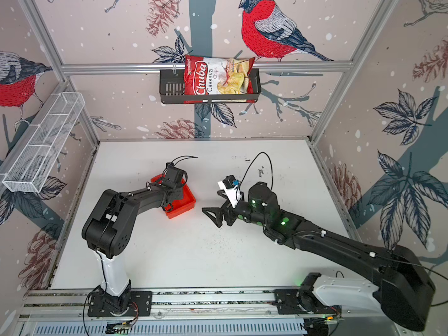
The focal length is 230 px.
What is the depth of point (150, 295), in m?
0.761
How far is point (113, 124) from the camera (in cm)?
120.5
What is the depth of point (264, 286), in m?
0.810
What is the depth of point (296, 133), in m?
1.257
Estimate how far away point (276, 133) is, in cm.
126.1
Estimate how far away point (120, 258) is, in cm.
57.7
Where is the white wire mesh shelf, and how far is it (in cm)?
(49, 133), 82.6 cm
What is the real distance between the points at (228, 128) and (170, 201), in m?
0.623
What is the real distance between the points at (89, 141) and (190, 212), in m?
0.694
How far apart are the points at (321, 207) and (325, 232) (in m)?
0.515
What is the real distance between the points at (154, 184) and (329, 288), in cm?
57.0
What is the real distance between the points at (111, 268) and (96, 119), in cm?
83.3
